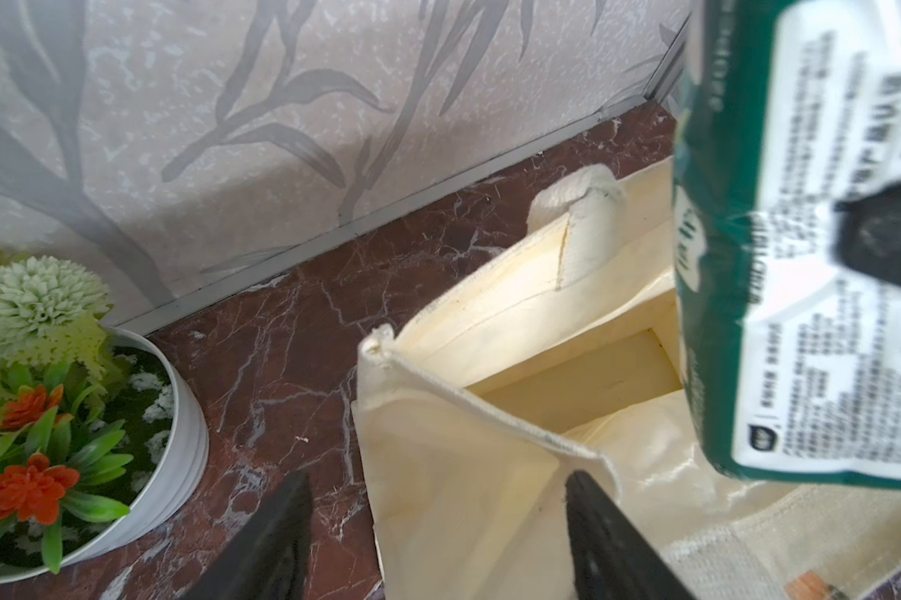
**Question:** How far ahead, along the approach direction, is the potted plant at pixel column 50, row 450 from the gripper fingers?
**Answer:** About 7.4 centimetres along the axis.

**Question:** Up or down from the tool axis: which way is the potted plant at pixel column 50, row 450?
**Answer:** It's down in the gripper's frame.

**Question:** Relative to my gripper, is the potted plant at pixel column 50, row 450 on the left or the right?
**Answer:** Left, no doubt.

